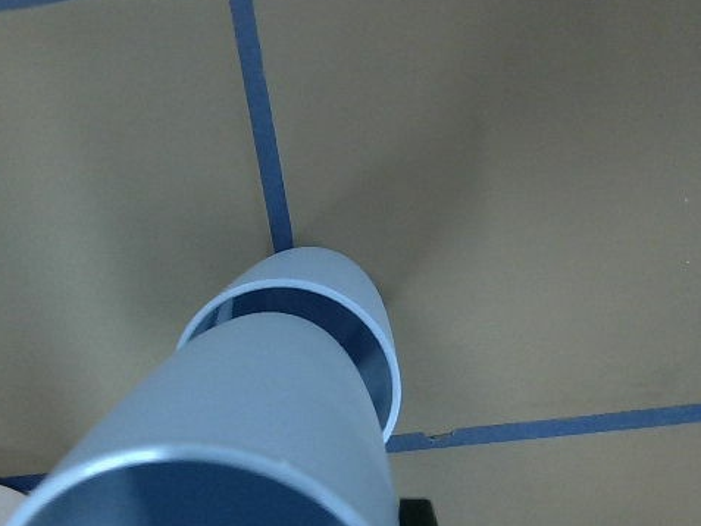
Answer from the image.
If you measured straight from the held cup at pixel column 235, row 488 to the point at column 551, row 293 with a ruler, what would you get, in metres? 0.181 metres
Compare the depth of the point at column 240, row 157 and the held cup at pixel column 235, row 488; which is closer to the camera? the held cup at pixel column 235, row 488
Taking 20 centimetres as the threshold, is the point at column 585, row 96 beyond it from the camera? yes
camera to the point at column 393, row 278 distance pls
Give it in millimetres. 322 millimetres
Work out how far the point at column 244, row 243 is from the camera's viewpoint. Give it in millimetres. 324 millimetres
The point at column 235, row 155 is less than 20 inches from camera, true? yes
